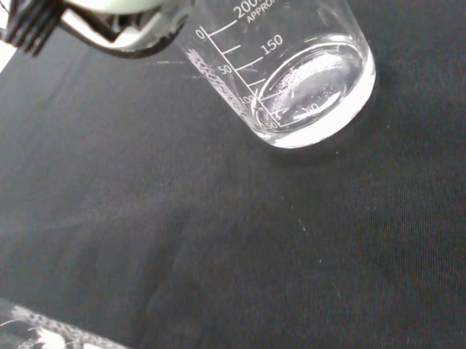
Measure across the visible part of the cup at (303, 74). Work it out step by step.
Physical size ~ 7.7 cm
Edges: (202, 74), (375, 74)
Apparent size = 375 - 202 = 173 px
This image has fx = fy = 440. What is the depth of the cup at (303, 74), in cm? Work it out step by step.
Depth = focal length * physical size / apparent size = 440 * 7.7 / 173 = 19.6 cm
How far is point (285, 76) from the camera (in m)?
0.180
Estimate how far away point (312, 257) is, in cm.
16.9
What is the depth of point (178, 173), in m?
0.250
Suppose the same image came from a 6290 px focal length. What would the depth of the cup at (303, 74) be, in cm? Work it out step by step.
Depth = focal length * physical size / apparent size = 6290 * 7.7 / 173 = 280.0 cm
